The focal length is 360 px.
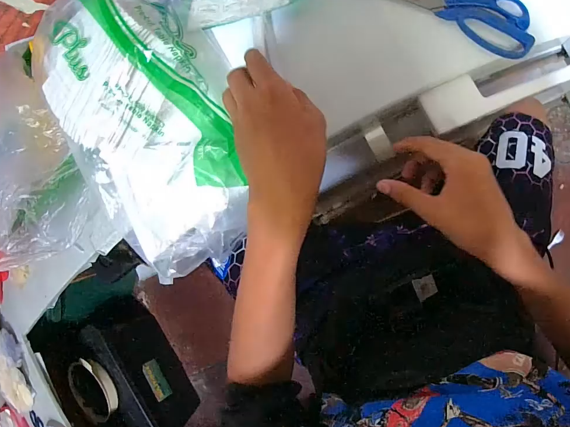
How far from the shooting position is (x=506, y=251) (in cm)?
25.3

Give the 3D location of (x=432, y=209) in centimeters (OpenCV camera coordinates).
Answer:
(12.5, -0.5, 28.8)

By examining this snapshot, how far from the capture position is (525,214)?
1.362 ft

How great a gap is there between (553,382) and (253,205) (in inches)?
11.18

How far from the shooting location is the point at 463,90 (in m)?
0.306

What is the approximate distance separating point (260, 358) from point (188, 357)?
3.977 ft

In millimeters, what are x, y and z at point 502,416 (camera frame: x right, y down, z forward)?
(152, 146, 192)

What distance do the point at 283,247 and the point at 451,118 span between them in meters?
0.202

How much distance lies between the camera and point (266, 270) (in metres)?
0.287

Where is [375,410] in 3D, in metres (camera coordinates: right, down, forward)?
(0.075, 0.176, 0.278)

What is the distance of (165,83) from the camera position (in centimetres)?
30.6

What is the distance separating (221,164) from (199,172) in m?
0.026

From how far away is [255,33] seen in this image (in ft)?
1.082

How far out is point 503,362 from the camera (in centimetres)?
25.6

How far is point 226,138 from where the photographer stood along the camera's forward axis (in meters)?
0.332

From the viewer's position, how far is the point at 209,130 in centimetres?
33.5
